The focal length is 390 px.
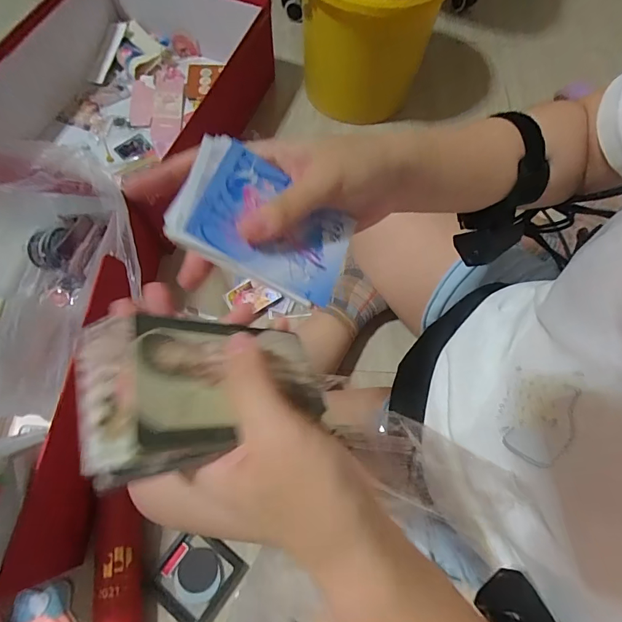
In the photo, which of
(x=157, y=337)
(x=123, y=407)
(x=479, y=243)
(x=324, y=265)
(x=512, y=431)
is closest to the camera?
(x=123, y=407)

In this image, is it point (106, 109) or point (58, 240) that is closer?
point (58, 240)

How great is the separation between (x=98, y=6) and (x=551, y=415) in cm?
107.2

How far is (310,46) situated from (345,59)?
0.091m

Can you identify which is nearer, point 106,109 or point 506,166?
point 506,166

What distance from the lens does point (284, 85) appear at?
36.47 inches

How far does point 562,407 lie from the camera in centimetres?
23.3

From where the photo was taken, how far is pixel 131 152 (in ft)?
2.514

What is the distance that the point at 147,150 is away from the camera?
0.773 metres

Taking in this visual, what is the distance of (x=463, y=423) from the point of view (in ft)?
1.001

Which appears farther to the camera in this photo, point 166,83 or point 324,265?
point 166,83

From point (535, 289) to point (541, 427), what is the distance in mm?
154

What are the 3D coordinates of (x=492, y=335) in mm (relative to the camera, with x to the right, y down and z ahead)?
(159, 21, 342)

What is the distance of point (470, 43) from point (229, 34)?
2.138ft

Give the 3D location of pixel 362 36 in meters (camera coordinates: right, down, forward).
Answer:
(0.083, -0.442, 0.629)

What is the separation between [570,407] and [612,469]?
0.152ft

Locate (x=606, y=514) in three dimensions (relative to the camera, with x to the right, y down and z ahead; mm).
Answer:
(134, 92, 177)

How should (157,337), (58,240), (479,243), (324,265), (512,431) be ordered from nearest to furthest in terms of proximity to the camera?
(157,337) → (324,265) → (512,431) → (479,243) → (58,240)

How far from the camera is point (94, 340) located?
159 millimetres

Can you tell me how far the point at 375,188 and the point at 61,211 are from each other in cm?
54.4

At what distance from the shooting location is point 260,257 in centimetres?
21.6

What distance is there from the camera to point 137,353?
15.8 cm

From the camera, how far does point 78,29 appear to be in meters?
0.850
